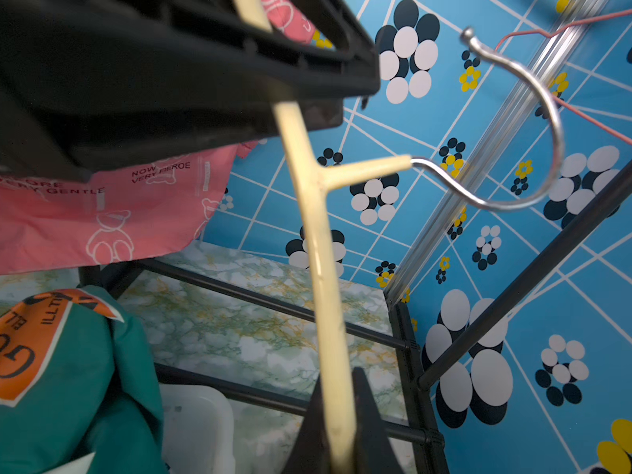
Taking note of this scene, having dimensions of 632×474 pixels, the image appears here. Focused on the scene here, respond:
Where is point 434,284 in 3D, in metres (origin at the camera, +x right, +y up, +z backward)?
(0.279, -0.103, -0.605)

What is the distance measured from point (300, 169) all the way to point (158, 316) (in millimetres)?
467

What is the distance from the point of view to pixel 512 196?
18.31 inches

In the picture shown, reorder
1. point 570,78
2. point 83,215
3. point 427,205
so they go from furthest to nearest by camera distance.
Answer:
point 427,205 > point 570,78 > point 83,215

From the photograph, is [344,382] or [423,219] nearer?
[344,382]

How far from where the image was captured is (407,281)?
0.692 metres

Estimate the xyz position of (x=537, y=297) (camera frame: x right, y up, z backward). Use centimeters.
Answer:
(33.7, -8.6, -38.2)

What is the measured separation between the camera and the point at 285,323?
531 mm

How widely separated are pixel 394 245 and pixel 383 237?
4.0cm

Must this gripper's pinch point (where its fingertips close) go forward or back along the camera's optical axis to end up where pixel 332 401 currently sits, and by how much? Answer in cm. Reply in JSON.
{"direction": "back", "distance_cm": 2.6}

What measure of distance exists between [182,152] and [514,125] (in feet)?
2.015

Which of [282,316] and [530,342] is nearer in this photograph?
[530,342]

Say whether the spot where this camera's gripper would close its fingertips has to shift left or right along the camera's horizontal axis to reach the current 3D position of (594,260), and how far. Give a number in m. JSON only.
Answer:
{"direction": "right", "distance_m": 0.355}

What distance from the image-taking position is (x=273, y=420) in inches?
15.42

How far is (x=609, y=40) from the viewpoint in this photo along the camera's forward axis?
369 millimetres

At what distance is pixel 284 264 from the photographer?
2.259 ft

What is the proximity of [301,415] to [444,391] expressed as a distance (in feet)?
0.958

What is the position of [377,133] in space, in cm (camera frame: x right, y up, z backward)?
(12.5, 19.4, -52.0)

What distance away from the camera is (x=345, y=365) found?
71 mm

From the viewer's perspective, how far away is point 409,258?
67.3 centimetres

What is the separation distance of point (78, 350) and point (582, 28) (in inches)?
29.91

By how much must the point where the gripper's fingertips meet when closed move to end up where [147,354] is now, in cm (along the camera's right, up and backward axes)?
(-15.1, -4.2, -13.7)

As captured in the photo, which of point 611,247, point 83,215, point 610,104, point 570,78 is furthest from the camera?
point 570,78

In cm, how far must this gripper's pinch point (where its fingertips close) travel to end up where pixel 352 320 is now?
52.6

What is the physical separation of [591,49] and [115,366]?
73.0cm

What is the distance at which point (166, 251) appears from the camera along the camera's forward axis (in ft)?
1.148

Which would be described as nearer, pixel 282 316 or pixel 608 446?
pixel 608 446
